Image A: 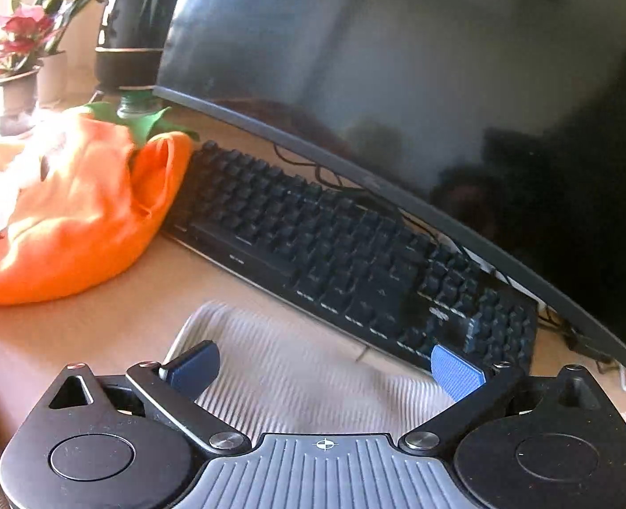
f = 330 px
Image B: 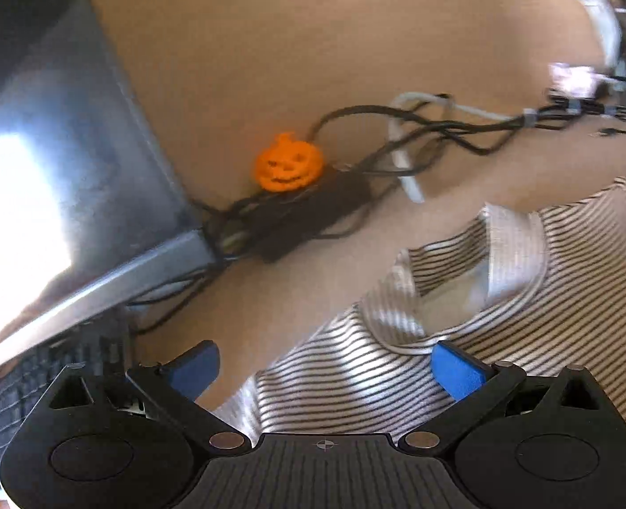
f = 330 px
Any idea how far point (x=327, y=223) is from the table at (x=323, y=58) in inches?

5.9

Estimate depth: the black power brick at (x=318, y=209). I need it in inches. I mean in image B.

10.8

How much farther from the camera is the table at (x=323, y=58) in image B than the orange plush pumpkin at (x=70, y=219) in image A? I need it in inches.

1.6

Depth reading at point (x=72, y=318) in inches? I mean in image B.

6.2

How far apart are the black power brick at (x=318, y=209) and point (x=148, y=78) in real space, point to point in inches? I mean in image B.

8.1

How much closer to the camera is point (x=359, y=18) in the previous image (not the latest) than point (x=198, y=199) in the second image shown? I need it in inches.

2.9

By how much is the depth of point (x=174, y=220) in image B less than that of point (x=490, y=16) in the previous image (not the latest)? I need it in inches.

2.7

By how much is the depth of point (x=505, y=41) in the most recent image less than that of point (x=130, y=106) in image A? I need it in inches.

7.3

